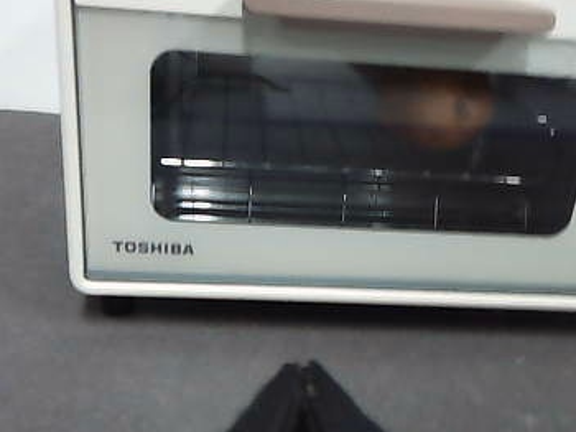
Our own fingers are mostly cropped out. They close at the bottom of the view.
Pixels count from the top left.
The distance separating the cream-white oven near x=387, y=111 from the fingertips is 10.3 inches.
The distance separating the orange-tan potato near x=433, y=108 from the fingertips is 10.6 inches.
